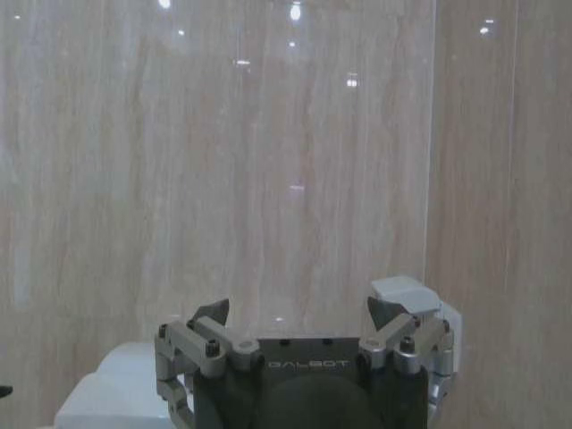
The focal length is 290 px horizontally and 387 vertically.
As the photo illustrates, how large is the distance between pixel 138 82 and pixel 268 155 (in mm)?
243

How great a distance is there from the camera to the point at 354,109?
1.724 ft

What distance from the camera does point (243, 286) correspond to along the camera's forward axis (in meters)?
0.50

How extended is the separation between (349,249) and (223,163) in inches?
9.79

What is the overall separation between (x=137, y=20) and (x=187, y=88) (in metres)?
0.12

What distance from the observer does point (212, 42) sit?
1.661ft

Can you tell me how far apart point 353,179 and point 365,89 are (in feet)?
0.41

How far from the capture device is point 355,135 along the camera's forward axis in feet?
1.72

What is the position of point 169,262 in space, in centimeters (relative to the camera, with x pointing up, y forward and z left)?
(-5.8, 50.0, 20.6)

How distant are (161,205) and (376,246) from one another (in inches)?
15.06

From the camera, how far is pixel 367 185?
522 mm

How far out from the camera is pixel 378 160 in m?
0.53

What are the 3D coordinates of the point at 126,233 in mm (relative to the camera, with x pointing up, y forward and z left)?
(-20, 495, 278)

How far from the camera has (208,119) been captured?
505 mm

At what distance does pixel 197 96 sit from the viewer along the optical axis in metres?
0.51

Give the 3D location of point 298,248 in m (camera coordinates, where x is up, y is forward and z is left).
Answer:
(-0.040, 0.512, -0.017)

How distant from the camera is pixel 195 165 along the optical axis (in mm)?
502

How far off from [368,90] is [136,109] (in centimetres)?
41.2
